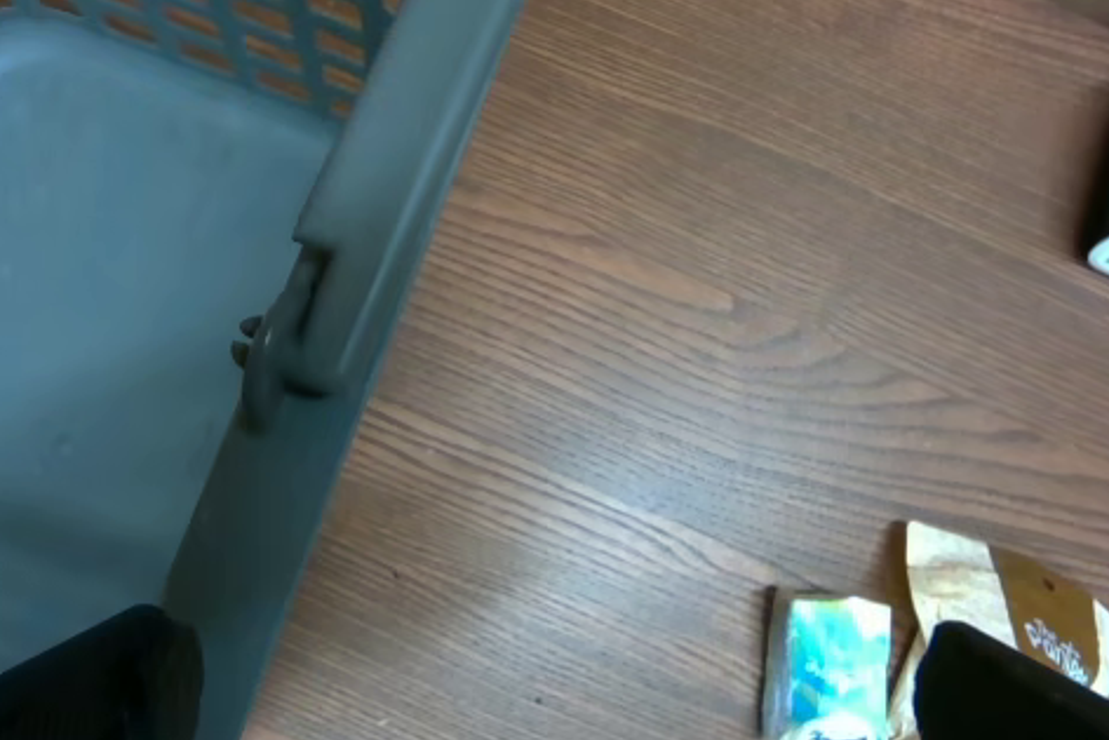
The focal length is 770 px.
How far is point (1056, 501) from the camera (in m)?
0.411
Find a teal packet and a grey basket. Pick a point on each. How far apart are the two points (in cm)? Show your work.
Teal packet: at (825, 630), depth ≈ 35.5 cm
Grey basket: at (85, 123), depth ≈ 34.8 cm
Offset across the image ≈ 41.5 cm
Depth offset = 35.5 − 34.8 = 0.7 cm
Straight-line distance = √(offset across the image² + depth offset²) = √(41.5² + 0.7²) = 41.5 cm
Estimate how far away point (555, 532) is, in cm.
37.8
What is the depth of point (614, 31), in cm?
41.9
